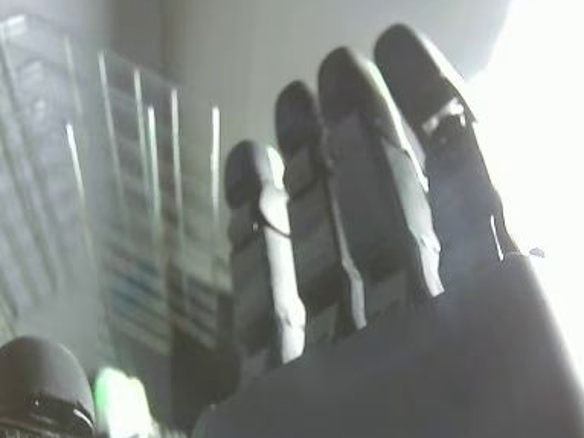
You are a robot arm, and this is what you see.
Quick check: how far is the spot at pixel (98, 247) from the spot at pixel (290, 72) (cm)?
24.7 centimetres
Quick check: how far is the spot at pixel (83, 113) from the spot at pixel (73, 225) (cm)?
10.3 centimetres
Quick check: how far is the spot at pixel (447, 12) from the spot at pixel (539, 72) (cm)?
8.2 centimetres
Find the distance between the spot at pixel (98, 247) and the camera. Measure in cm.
48.6 centimetres
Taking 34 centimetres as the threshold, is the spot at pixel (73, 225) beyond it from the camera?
yep
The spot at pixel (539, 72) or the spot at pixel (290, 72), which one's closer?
the spot at pixel (539, 72)
